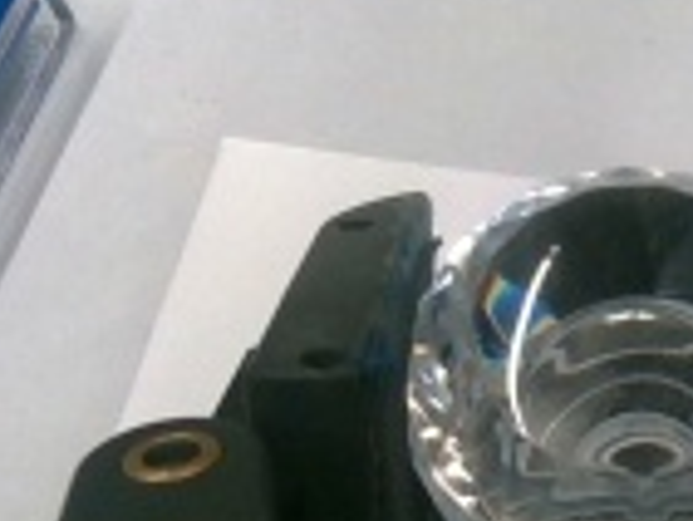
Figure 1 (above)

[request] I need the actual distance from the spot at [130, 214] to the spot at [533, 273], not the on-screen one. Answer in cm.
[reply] Around 8.8 cm
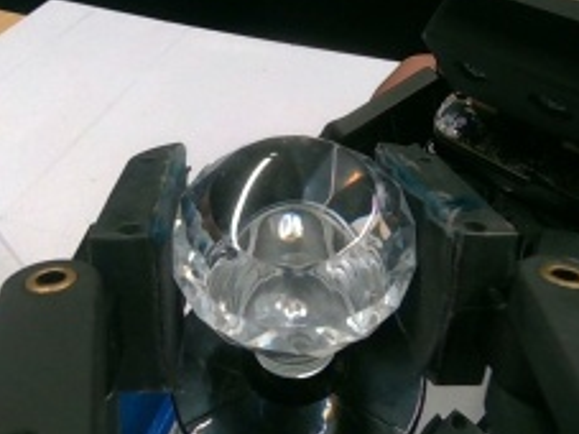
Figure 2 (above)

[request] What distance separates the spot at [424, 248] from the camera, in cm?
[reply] Around 9.3 cm
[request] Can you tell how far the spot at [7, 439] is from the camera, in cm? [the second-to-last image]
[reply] Around 15.6 cm
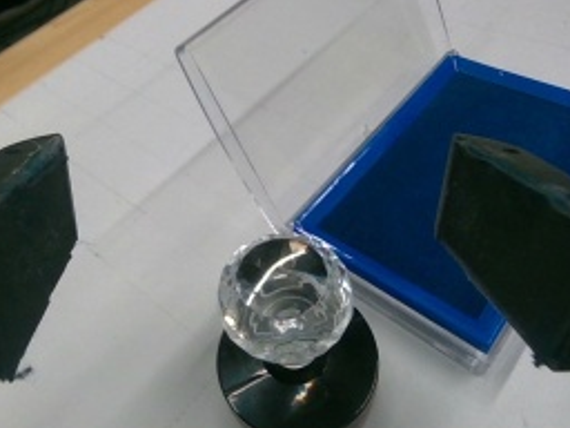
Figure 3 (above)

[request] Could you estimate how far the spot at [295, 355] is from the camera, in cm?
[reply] Around 12.5 cm
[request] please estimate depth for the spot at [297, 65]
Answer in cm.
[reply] Around 19.2 cm
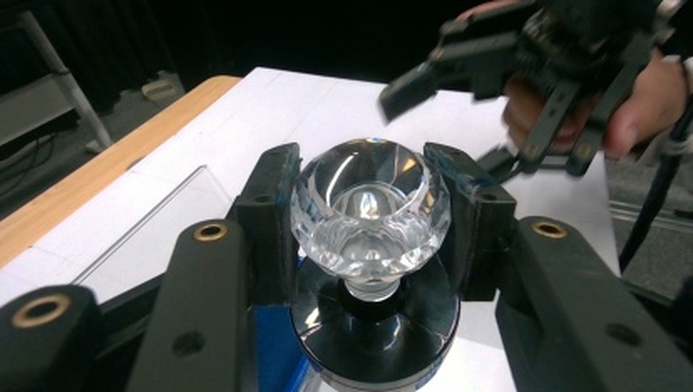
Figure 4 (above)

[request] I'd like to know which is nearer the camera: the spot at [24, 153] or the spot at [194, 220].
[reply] The spot at [194, 220]
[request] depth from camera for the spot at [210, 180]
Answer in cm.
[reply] Around 26.8 cm
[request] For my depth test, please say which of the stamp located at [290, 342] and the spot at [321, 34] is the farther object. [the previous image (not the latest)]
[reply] The spot at [321, 34]
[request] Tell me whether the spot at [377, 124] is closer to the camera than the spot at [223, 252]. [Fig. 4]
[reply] No
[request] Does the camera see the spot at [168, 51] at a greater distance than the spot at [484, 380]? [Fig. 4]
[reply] Yes
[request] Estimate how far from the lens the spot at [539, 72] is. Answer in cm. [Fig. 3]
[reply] Around 26.2 cm
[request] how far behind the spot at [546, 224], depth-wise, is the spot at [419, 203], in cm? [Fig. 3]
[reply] Around 12.0 cm
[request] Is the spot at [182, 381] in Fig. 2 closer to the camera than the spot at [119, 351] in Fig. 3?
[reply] Yes
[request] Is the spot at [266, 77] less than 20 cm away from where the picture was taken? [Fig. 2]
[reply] No
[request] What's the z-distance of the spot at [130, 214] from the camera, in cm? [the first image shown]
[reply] Around 17.0 cm
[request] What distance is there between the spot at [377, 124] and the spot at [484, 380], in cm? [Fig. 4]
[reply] Around 31.0 cm
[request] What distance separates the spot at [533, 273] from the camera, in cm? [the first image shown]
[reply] Around 9.8 cm
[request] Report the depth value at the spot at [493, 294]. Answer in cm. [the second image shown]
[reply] Around 8.5 cm
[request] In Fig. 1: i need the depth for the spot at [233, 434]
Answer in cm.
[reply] Around 8.3 cm
